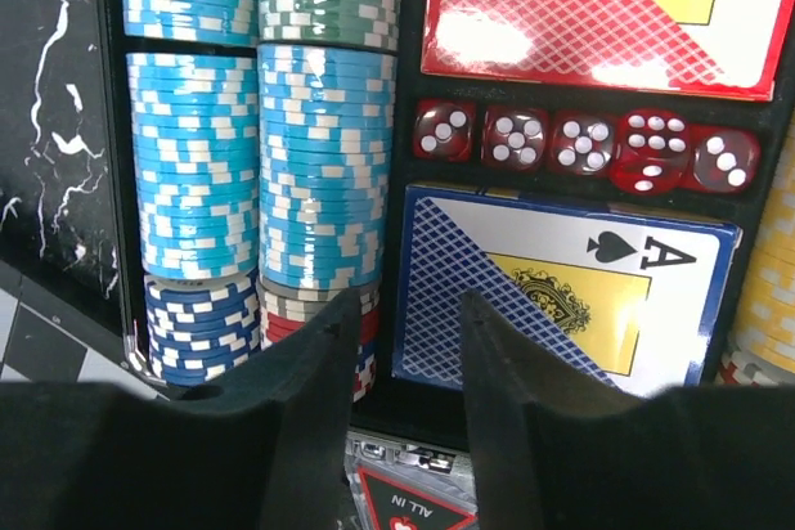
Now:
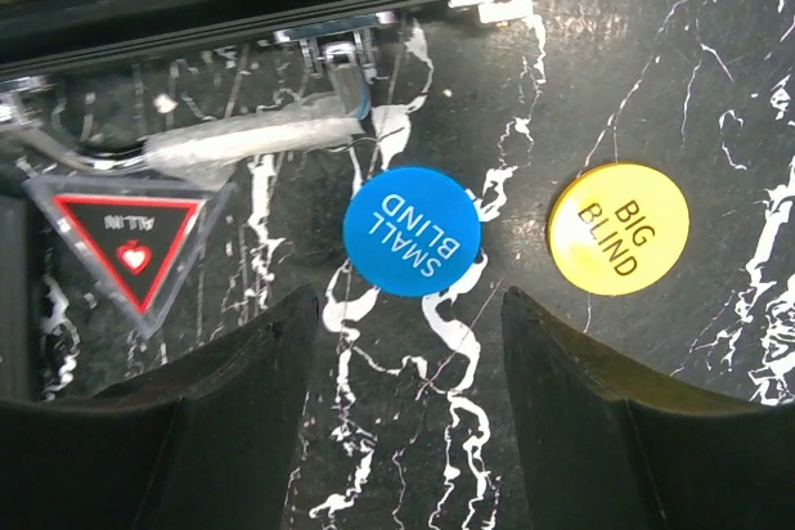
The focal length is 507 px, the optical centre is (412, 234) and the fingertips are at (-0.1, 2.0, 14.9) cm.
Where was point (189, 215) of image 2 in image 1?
[464, 521]
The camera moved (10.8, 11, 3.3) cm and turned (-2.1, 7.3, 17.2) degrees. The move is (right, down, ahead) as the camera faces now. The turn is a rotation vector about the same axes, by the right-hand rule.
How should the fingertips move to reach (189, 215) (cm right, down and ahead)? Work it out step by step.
Same point in image 1: (464, 521)
Lens distortion: small
Corrected for the turn = (464, 521) rotated by (2.1, -7.3, -17.2) degrees = (477, 476)
Disparity in x = 477 − 189 = 288 px
Pixels from centre = 477 − 412 = 65 px
Depth = (focal length × move right − pixels from centre × move ahead) ÷ disparity = (507 × 10.8 − 65 × 3.3) ÷ 288 = (5475.6 − 214.5) ÷ 288 = 5261.1 ÷ 288 = 18.3 cm
Right of the camera = (x − centre x) × depth ÷ focal length = (189 − 412) × 18.3 ÷ 507 = -8.0 cm
Down from the camera = (y − centre y) × depth ÷ focal length = (215 − 234) × 18.3 ÷ 507 = -0.7 cm
Offset = (right, down, depth) − fingertips = (-8.0, -0.7, 18.3) − (-0.1, 2.0, 14.9) = (-7.9, -2.7, 3.4) cm
Between the fingers? no
